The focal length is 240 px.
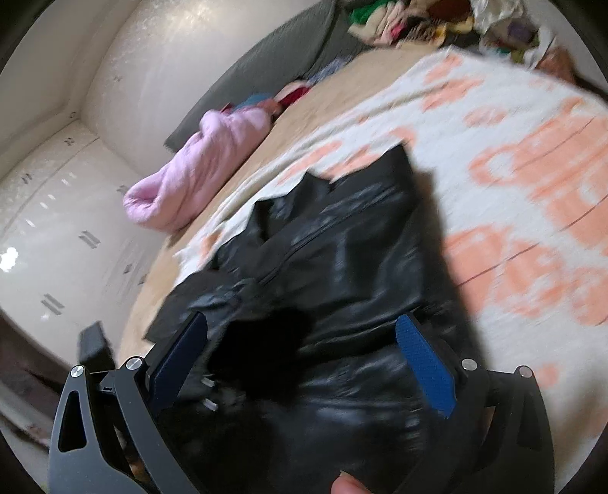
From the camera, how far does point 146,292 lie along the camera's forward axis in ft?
3.342

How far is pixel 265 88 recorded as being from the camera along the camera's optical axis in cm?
159.3

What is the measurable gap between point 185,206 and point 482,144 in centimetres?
117.7

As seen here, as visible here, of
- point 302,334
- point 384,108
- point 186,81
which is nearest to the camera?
point 302,334

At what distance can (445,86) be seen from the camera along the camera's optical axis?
12.10 inches

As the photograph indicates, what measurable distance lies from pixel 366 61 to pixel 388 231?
1.274 meters

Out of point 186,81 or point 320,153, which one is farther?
point 186,81

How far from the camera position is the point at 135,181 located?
229.0 cm

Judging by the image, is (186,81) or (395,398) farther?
(186,81)

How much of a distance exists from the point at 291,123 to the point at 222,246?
0.737 meters

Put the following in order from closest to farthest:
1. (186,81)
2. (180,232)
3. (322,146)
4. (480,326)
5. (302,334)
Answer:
(480,326)
(302,334)
(322,146)
(180,232)
(186,81)

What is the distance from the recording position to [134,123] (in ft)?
6.164

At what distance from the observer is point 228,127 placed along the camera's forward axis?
100.6cm

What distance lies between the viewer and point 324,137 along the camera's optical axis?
0.512 metres

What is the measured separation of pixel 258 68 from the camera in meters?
1.497

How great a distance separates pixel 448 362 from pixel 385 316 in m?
0.088

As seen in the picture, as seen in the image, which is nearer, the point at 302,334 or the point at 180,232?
the point at 302,334

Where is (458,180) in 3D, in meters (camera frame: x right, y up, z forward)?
(0.159, 0.069, 0.198)

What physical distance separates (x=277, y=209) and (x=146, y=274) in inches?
92.01

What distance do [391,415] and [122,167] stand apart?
3293mm

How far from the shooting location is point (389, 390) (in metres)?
0.132

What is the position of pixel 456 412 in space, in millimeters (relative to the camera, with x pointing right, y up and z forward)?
(45, -48, 45)

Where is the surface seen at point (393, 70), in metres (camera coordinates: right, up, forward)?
(0.299, 0.587, 0.571)
